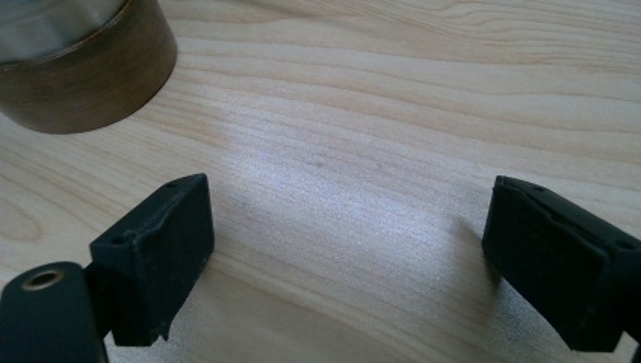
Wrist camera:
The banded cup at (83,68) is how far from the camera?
102 mm
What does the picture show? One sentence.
Two black gripper fingers are open above a pale wood-grain surface, with part of a round brown and silver object at the top left.
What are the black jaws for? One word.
Gripping
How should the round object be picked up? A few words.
Grip its sides gently, keeping it upright.
